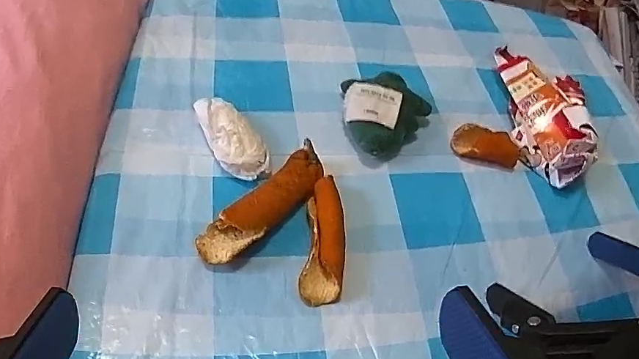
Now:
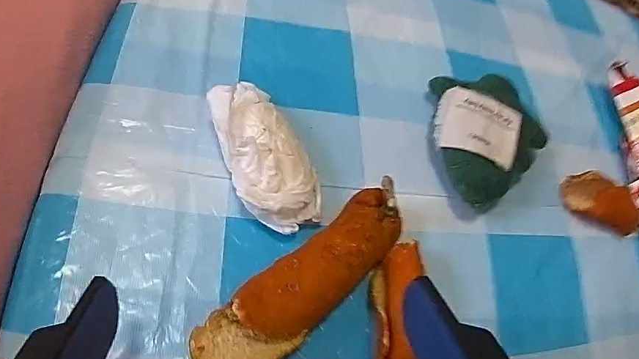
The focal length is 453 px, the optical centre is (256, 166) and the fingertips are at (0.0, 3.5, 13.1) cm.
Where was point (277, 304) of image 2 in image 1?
[245, 210]
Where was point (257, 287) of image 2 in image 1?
[233, 206]
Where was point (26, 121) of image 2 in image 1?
[83, 130]
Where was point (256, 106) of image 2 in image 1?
[223, 109]
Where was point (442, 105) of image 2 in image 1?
[347, 96]
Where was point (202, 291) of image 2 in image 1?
[202, 217]
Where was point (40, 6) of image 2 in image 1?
[82, 62]
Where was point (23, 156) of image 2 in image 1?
[83, 151]
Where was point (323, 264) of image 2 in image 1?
[270, 188]
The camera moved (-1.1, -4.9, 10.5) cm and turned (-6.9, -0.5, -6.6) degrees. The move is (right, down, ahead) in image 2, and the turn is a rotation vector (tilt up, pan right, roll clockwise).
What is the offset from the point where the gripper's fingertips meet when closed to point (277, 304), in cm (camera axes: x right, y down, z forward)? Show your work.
Same point in image 1: (245, 210)
Lens distortion: small
Without the rotation = (245, 210) rotated by (6.9, 0.5, 6.6) degrees = (247, 154)
Disparity in y = 154 - 304 = -150 px
Pixels from centre = 154 - 166 = -12 px
Depth = (focal length * move down - pixels from centre * move ahead) / disparity = (453 * (-4.9) - (-12) * 10.5) / (-150) = (-2219.7 - (-126)) / (-150) = -2093.7 / (-150) = 14.0 cm
Right of the camera: about 0.7 cm
Down from the camera: about 4.4 cm
Offset = (right, down, depth) - fingertips = (0.7, 4.4, 14.0) - (0.0, 3.5, 13.1) = (0.7, 0.9, 0.9) cm
Between the fingers? maybe
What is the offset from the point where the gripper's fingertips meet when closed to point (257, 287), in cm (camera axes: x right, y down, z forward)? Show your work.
Same point in image 1: (233, 206)
Lens distortion: small
Without the rotation = (233, 206) rotated by (6.9, 0.5, 6.6) degrees = (236, 149)
Disparity in y = 149 - 287 = -138 px
Pixels from centre = 149 - 166 = -17 px
Depth = (focal length * move down - pixels from centre * move ahead) / disparity = (453 * (-4.9) - (-17) * 10.5) / (-138) = (-2219.7 - (-178.5)) / (-138) = -2041.2 / (-138) = 14.8 cm
Right of the camera: about 0.0 cm
Down from the camera: about 4.1 cm
Offset = (right, down, depth) - fingertips = (0.0, 4.1, 14.8) - (0.0, 3.5, 13.1) = (0.0, 0.6, 1.7) cm
Between the fingers? no
